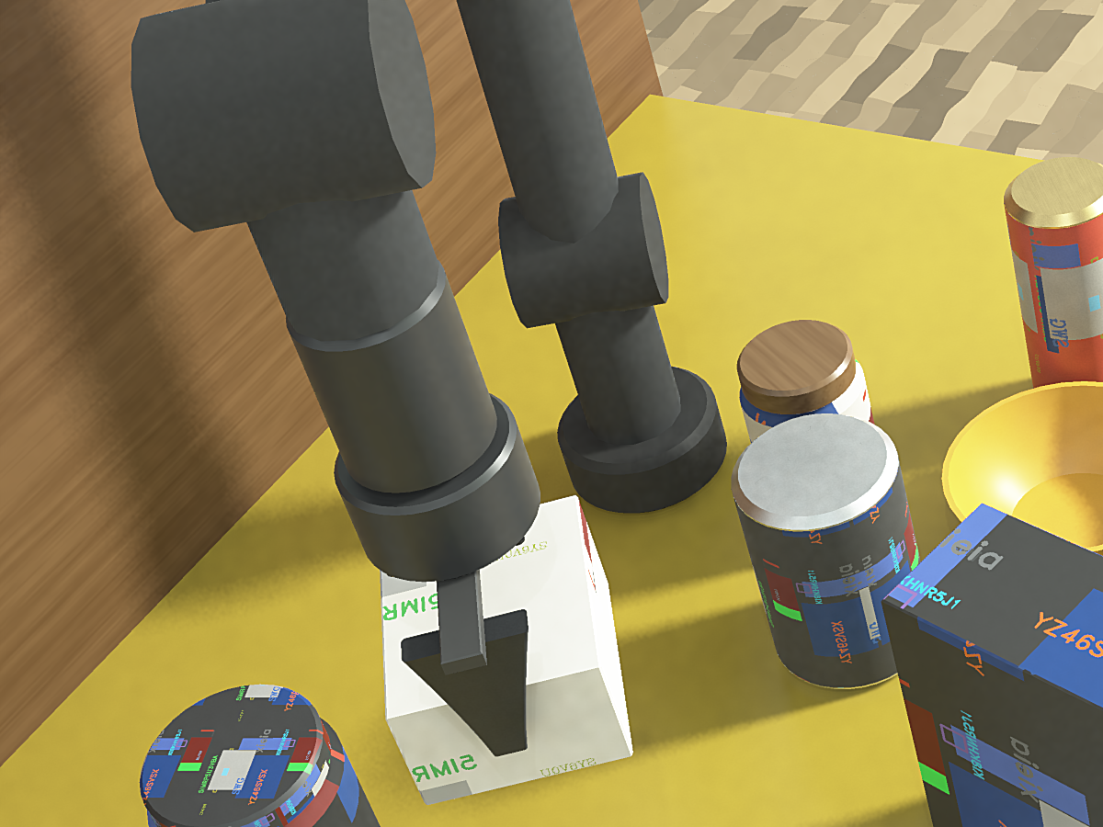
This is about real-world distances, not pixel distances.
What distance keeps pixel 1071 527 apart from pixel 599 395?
0.238 meters

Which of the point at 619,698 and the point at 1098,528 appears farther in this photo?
the point at 1098,528

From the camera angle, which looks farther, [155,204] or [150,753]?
[155,204]

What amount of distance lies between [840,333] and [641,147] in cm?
37.9

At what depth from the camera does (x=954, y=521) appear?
110.7cm

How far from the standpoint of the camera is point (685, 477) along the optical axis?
3.791 ft

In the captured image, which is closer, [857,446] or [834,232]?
[857,446]

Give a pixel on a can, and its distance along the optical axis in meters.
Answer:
(826, 543), 0.979 meters

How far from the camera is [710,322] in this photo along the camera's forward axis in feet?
4.179

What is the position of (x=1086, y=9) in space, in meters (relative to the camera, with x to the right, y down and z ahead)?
(0.644, -0.486, 2.747)

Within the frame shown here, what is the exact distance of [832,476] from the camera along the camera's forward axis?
3.247ft

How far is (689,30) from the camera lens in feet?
9.659

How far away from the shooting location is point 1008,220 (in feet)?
3.513

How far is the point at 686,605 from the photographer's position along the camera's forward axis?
1111mm

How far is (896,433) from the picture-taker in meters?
1.166

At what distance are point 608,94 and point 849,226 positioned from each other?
0.206 meters

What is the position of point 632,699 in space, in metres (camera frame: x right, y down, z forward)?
(0.038, 0.134, 1.072)

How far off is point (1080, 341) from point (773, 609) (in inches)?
8.08
